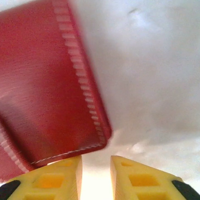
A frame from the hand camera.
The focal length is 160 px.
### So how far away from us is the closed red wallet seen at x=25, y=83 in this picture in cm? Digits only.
7.6

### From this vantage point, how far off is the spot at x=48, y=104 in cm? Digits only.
8.0

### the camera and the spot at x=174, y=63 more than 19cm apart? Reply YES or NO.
NO.

